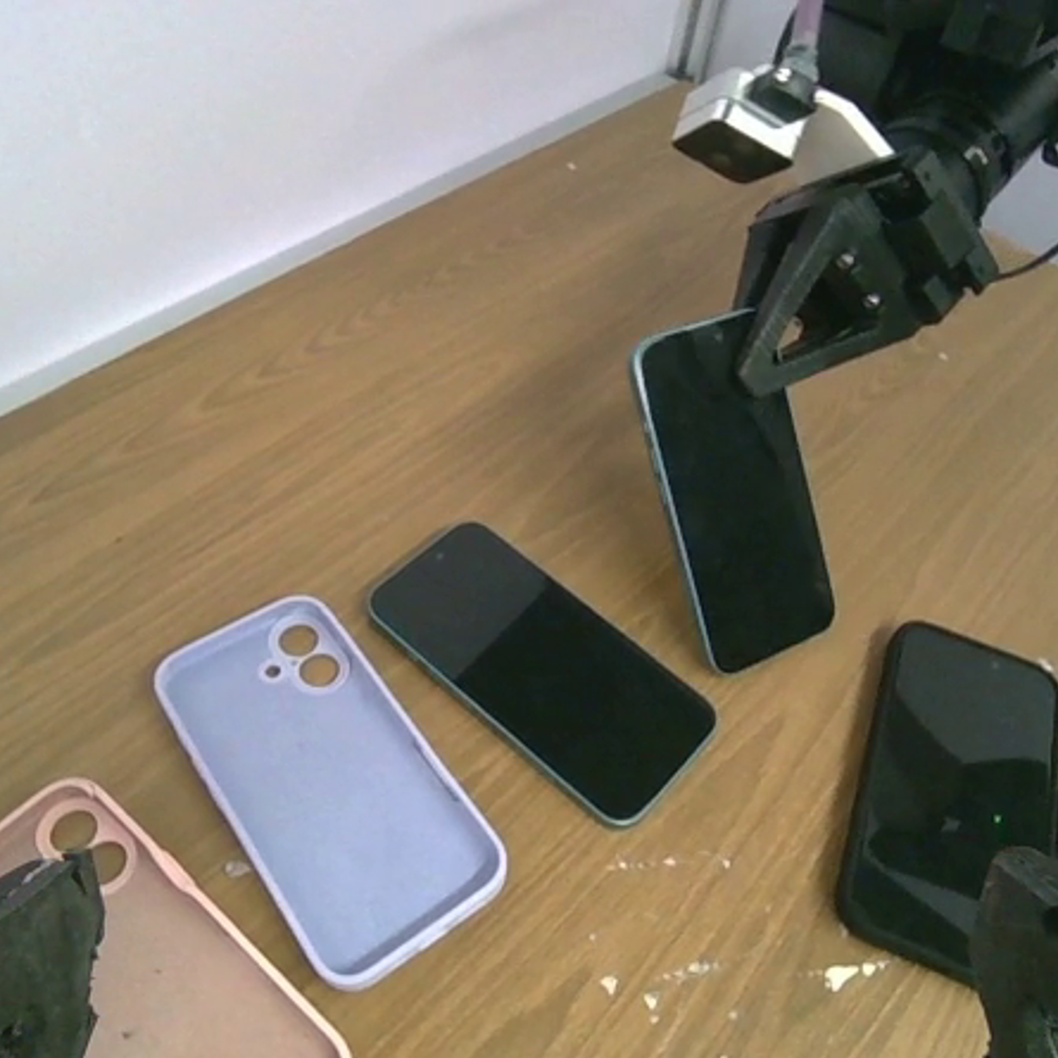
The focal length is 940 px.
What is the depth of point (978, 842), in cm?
35.9
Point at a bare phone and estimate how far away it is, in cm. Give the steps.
Location: (961, 757)
Opposite edges: (860, 783), (1053, 826)
Apparent size = √((1053 − 860)² + (826 − 783)²) = 198 px
True size ≈ 7.8 cm
Distance from the camera = focal length × true size / apparent size = 940 × 7.8 / 198 = 37.0 cm
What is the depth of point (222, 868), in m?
0.332
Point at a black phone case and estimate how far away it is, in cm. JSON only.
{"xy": [909, 628], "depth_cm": 41.9}
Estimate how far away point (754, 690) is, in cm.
40.2
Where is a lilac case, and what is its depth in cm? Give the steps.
Location: (374, 854)
Opposite edges: (241, 840), (413, 725)
Apparent size = √((413 − 241)² + (840 − 725)²) = 207 px
True size ≈ 7.6 cm
Distance from the camera = focal length × true size / apparent size = 940 × 7.6 / 207 = 34.5 cm
